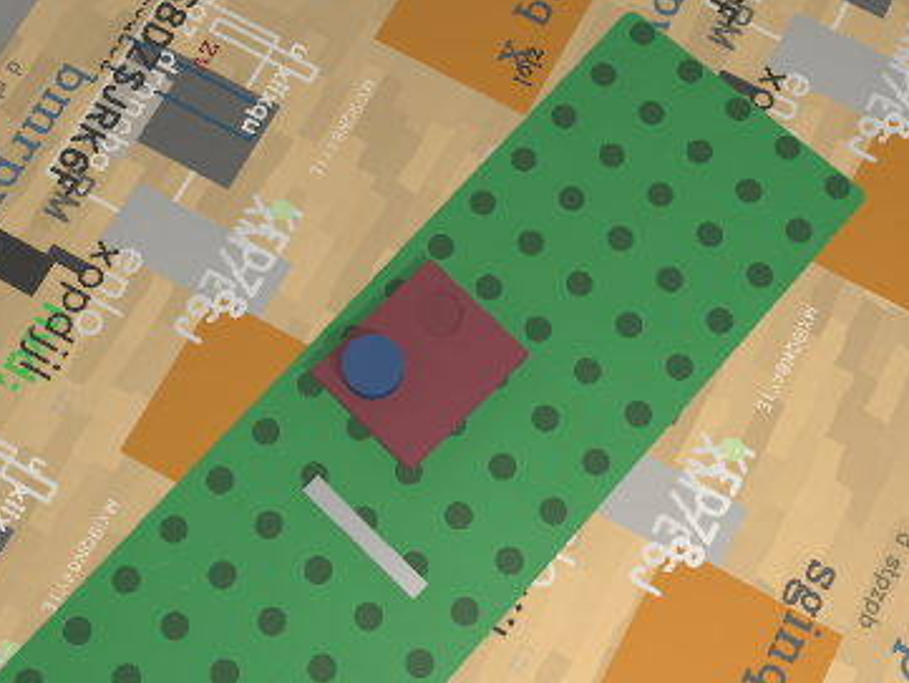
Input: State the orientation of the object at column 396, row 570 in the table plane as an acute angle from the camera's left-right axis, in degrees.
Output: 44°
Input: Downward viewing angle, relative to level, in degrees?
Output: 73°
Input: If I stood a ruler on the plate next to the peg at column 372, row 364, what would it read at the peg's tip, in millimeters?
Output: 17 mm
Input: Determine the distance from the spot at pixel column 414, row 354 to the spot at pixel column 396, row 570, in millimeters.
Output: 144 mm
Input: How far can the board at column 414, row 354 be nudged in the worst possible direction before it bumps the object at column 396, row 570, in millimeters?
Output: 44 mm
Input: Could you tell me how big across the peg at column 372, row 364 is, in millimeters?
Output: 41 mm
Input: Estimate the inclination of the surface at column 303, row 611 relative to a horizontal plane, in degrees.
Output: 0°
